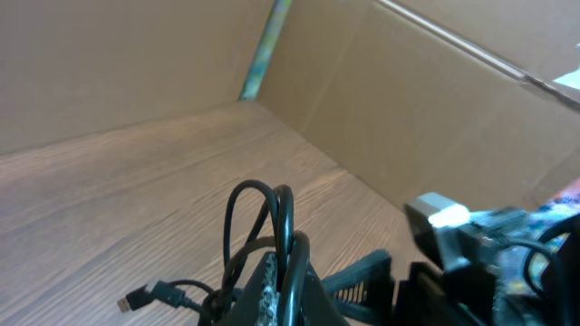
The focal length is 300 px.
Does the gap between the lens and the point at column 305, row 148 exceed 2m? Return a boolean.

false

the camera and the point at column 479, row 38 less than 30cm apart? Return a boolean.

false

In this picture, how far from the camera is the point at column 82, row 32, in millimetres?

484mm

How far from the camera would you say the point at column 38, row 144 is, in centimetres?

54.0cm

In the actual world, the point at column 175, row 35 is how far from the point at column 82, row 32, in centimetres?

18.2cm

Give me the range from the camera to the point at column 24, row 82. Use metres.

0.464m

